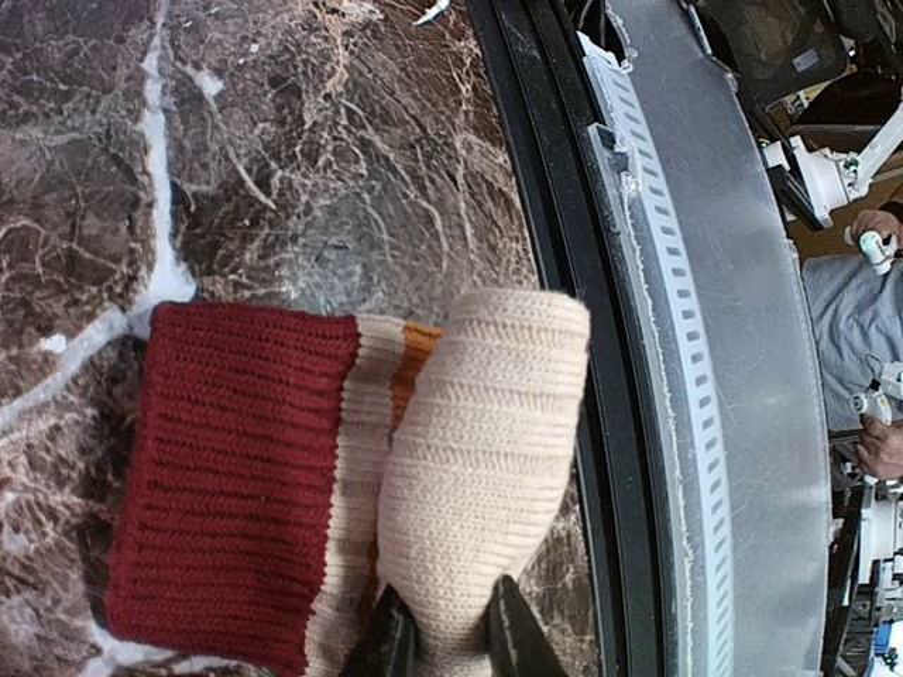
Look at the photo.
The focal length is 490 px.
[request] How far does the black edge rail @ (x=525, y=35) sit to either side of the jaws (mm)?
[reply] My estimate is 37 mm right.
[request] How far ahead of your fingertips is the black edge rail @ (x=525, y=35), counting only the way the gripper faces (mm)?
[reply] The black edge rail @ (x=525, y=35): 166 mm.
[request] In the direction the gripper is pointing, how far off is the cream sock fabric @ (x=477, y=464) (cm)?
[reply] It's 0.5 cm.
